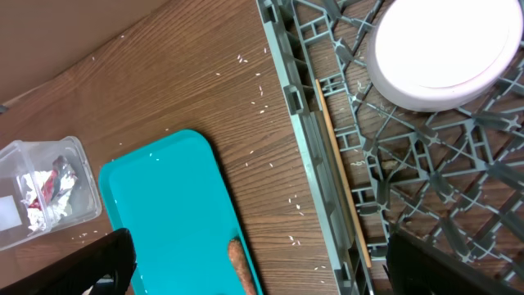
<question>how far in front of the tool tip is the grey rack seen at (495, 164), along the approach
In centimetres, please.</question>
<answer>About 16.6 centimetres.</answer>
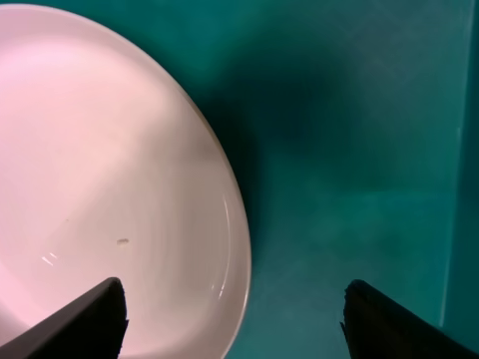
<question>how far in front of the tool tip is the white bowl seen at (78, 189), along the approach
In centimetres, please.</question>
<answer>About 6.7 centimetres.</answer>
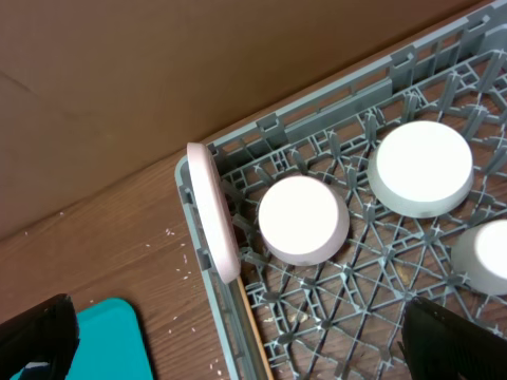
<question>how far in front of the tool tip is the white bowl seen at (418, 172), along the approach
In centimetres, please.</question>
<answer>About 28.3 centimetres.</answer>
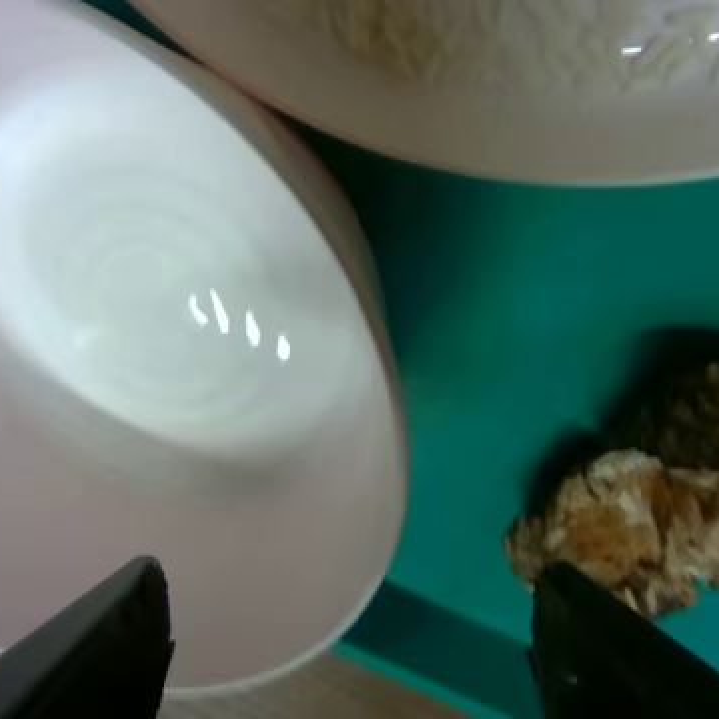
<question>how far in front of the tool tip is the white bowl seen at (54, 366), along the approach
In centimetres, please.</question>
<answer>About 6.0 centimetres.</answer>
